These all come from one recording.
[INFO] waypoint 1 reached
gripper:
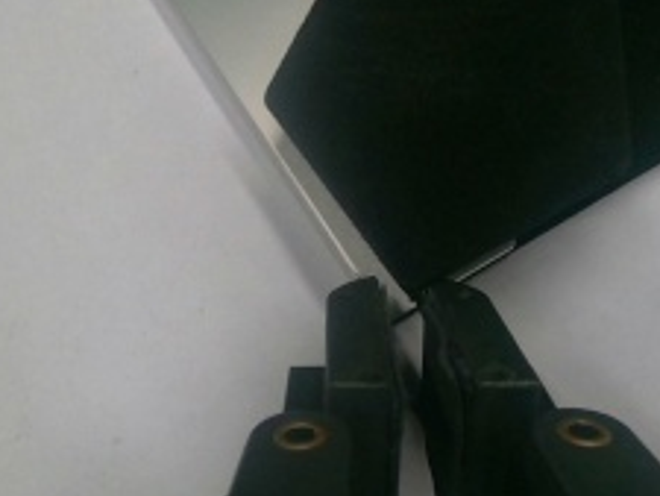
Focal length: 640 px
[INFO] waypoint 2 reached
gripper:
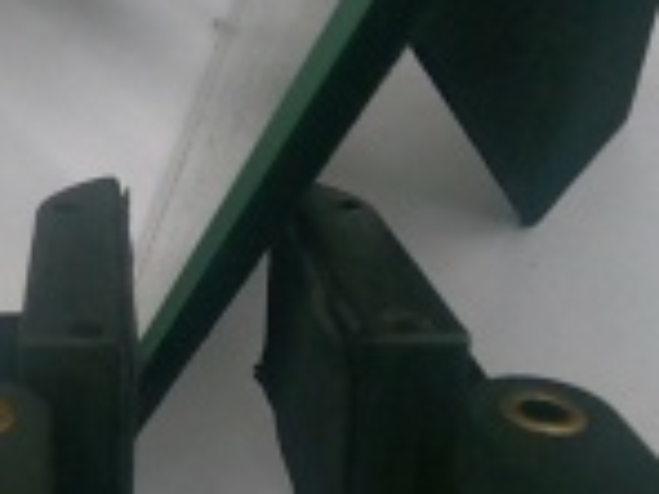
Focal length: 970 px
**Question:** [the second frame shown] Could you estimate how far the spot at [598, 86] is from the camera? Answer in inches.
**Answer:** 8.0 inches

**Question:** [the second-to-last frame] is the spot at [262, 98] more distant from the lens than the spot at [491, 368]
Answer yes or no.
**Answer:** Yes

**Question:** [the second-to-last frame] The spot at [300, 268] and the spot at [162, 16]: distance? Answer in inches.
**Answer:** 2.7 inches

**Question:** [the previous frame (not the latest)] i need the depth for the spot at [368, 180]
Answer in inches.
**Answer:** 4.0 inches

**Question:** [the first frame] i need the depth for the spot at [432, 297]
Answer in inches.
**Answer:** 3.6 inches

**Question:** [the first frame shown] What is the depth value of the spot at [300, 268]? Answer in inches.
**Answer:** 4.8 inches

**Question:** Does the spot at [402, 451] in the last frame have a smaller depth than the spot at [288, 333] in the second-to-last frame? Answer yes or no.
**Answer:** Yes

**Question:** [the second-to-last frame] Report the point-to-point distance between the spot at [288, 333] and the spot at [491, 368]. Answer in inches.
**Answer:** 2.0 inches

